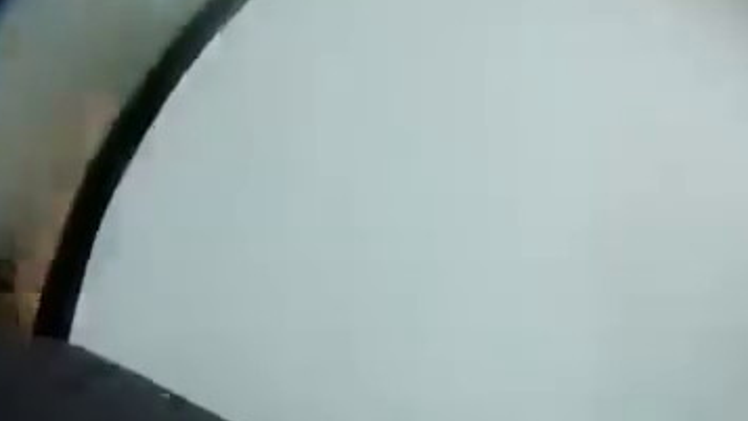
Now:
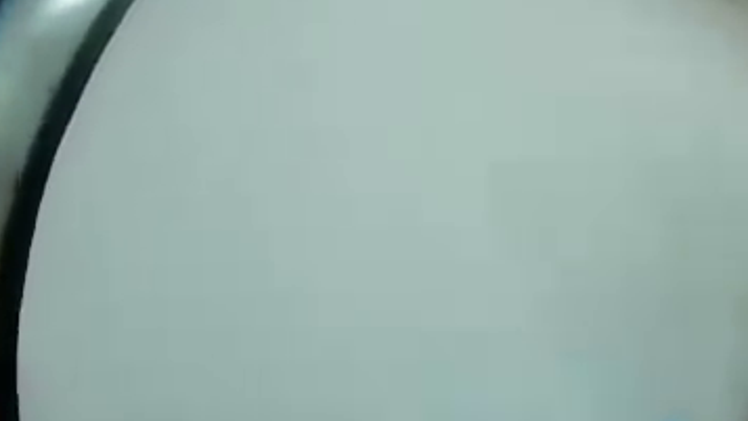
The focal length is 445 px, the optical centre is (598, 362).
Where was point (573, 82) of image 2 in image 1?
[707, 184]
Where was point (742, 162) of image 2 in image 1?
out of view
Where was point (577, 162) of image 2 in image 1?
[686, 263]
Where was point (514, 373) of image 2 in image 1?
out of view
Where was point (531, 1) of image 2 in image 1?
[693, 89]
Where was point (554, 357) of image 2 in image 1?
out of view
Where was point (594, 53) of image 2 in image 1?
[734, 160]
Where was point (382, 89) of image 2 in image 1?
[536, 131]
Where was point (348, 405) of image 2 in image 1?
[409, 410]
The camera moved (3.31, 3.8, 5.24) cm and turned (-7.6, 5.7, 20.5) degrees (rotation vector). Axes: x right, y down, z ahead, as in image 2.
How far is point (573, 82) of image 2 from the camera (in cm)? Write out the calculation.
In image 1: (707, 184)
Lens distortion: too large to triangulate
Estimated depth ≈ 79.1 cm
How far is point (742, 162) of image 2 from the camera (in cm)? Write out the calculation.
In image 1: out of view, so can't triangulate
Estimated depth ≈ 107.3 cm
